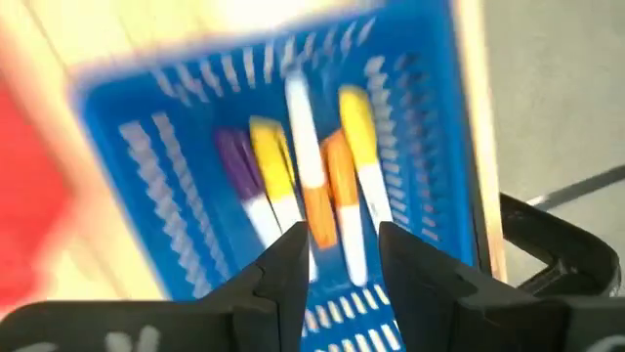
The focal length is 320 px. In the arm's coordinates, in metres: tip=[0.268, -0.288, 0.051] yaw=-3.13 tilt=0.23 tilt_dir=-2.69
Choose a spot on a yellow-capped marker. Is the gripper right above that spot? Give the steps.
Yellow-capped marker: pixel (271, 156)
Spot straight below the gripper: (315, 191)
Offset right in the picture ≈ -0.020 m
Offset up in the picture ≈ 0.017 m
Picture right, in the arm's axes = (cos(yaw), sin(yaw)) = (cos(-3.13), sin(-3.13)) = (-1.000, -0.012)
Picture up, in the arm's axes = (-sin(yaw), cos(yaw)) = (0.012, -1.000)
Move = offset right × picture right + offset up × picture up = -0.020 × (-1.000, -0.012) + 0.017 × (0.012, -1.000) = (0.020, -0.017) m
Goal = tip + move = (0.268, -0.288) + (0.020, -0.017) = (0.288, -0.305) m
Length of the move = √(0.020² + (-0.017)²) = 0.026 m
Lined up (within 0.02 m)? 0.026 ≥ 0.02, so no
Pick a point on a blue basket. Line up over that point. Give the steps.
Blue basket: pixel (152, 111)
Spot straight below the gripper: (315, 191)
Offset right in the picture ≈ -0.066 m
Offset up in the picture ≈ 0.039 m
Picture right, in the arm's axes = (cos(yaw), sin(yaw)) = (cos(-3.13), sin(-3.13)) = (-1.000, -0.012)
Picture up, in the arm's axes = (-sin(yaw), cos(yaw)) = (0.012, -1.000)
Move = offset right × picture right + offset up × picture up = -0.066 × (-1.000, -0.012) + 0.039 × (0.012, -1.000) = (0.066, -0.038) m
Goal = tip + move = (0.268, -0.288) + (0.066, -0.038) = (0.334, -0.326) m
Length of the move = √(0.066² + (-0.038)²) = 0.076 m
Lined up already (within 0.02 m)? 0.076 ≥ 0.02, so no
